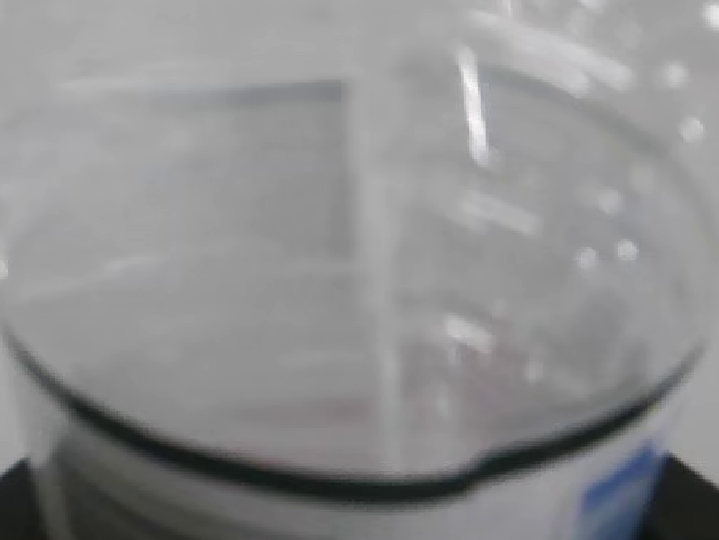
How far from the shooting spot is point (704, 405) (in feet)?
1.098

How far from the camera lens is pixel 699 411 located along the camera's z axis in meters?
0.332

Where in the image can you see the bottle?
(357, 260)

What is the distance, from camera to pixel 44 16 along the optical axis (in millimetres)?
437

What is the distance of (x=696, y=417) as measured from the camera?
0.331m
